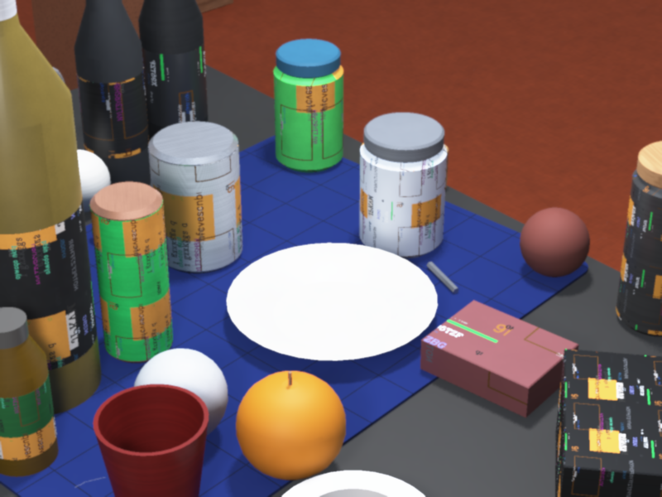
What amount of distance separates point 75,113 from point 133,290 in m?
0.463

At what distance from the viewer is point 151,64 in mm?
1318

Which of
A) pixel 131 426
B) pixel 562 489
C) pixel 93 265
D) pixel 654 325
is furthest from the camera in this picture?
pixel 93 265

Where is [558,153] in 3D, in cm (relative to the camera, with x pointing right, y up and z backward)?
(53.2, 22.2, -331.9)

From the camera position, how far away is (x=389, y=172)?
3.828 feet

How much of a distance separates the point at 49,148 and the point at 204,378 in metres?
0.189

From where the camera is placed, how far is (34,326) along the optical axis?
991 millimetres

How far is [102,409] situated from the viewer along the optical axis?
917 mm

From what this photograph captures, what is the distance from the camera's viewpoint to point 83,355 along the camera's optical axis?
1.029 meters

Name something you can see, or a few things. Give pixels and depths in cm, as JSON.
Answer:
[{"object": "ball", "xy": [554, 242], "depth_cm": 115.3}, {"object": "plate", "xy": [332, 301], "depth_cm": 115.2}]

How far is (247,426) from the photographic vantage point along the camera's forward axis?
94.3 centimetres

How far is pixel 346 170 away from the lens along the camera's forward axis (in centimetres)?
135.1

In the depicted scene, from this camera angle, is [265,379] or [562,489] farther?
[265,379]

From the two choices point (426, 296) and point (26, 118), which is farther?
point (426, 296)

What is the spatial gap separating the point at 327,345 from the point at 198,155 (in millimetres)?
188

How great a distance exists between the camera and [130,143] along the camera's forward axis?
4.236ft

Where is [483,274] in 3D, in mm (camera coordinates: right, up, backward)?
(129, -22, -1194)

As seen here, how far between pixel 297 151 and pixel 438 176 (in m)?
0.194
